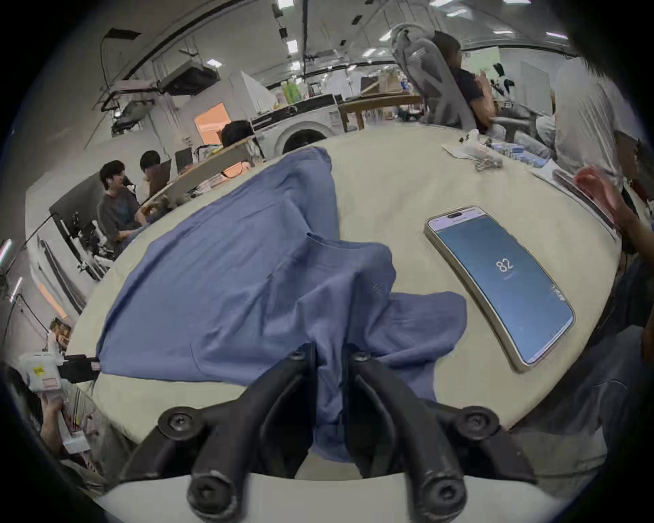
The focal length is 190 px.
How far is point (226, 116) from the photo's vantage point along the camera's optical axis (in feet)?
13.951

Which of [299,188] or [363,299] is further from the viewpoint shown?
[299,188]

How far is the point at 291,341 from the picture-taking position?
11.1 cm

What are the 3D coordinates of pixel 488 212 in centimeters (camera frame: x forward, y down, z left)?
(16.2, -5.5, -17.9)

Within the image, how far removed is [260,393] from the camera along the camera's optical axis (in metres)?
0.062

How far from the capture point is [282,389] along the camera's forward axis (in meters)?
0.065

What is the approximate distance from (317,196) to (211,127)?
679.2cm

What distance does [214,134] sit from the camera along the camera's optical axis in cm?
452.4

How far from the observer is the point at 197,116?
3.936 m

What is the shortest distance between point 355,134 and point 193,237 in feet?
2.688

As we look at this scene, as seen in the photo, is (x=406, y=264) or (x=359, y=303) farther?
(x=406, y=264)

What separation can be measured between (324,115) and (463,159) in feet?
3.696

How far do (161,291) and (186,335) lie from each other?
0.123m

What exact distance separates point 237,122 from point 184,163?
2.108ft

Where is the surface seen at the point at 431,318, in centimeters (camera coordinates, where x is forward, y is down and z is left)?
(10.1, 3.4, -6.2)

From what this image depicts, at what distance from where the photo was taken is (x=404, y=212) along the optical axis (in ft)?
0.656

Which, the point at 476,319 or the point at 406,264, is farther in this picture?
the point at 406,264

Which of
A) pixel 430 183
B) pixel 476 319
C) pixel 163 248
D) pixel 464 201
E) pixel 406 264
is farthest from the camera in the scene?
pixel 163 248

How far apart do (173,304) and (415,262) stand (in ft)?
0.874

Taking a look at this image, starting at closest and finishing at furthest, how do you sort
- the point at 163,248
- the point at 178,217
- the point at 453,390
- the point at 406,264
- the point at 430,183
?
the point at 453,390 → the point at 406,264 → the point at 430,183 → the point at 163,248 → the point at 178,217

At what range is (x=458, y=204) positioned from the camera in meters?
0.185

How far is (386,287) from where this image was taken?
0.118m

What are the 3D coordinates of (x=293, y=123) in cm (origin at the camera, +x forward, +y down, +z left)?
(105.9, -91.2, 22.3)
